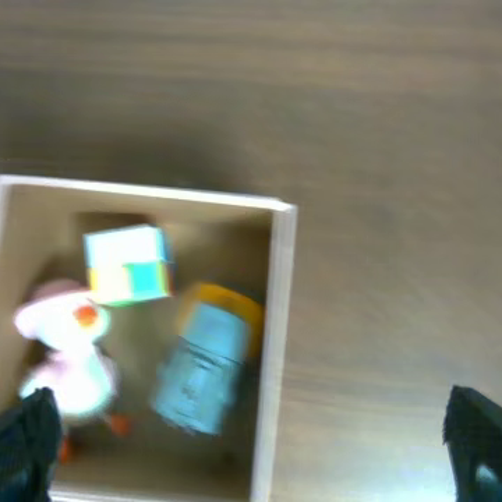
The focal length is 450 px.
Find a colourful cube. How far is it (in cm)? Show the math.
Position in the image: (128, 271)
Endpoints: (88, 271), (167, 259)
Apparent span = √((167 − 88)² + (271 − 259)²) = 80 px
Physical span ≈ 5.7 cm
Distance from the camera = focal length × physical span ÷ apparent span = 450 × 5.7 ÷ 80 = 32.1 cm
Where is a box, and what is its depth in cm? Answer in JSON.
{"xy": [227, 230], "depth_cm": 37.9}
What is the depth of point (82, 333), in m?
0.33
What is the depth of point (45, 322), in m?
0.32
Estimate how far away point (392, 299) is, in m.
0.37
